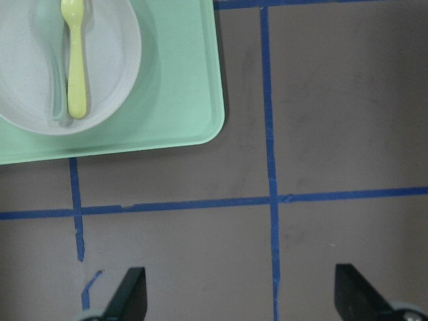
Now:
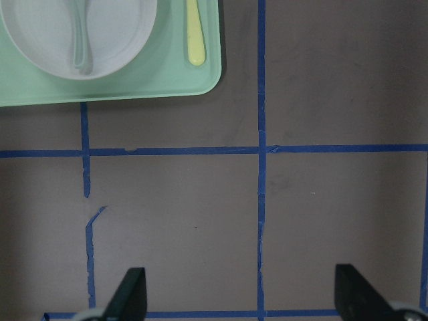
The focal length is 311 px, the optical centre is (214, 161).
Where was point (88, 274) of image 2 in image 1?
out of view
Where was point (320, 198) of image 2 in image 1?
[341, 250]
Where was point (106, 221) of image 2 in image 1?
[103, 286]
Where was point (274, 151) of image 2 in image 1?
[287, 200]
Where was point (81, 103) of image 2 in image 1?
[69, 159]
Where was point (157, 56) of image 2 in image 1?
[152, 102]
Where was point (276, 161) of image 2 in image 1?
[290, 211]
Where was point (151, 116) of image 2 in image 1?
[148, 169]
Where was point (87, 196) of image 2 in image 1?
[81, 259]
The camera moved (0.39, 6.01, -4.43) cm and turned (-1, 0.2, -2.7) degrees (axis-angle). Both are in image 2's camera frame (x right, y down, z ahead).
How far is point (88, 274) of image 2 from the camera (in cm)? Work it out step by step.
Same point in image 1: out of view, so can't triangulate
Estimated depth ≈ 44.8 cm
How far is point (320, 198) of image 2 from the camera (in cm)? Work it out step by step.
Same point in image 1: (341, 250)
Lens distortion: small
With the camera's turn undone = (341, 250) rotated by (1, -0.2, 2.7) degrees = (335, 250)
Disparity in y = 250 - 198 = 52 px
Pixels from centre = 250 - 161 = 89 px
Depth = (focal length × move down - pixels from centre × move ahead) / disparity = (311 × 6.01 - 89 × (-4.43)) / 52 = (1869.11 - (-394.27)) / 52 = 2263.38 / 52 = 43.5 cm
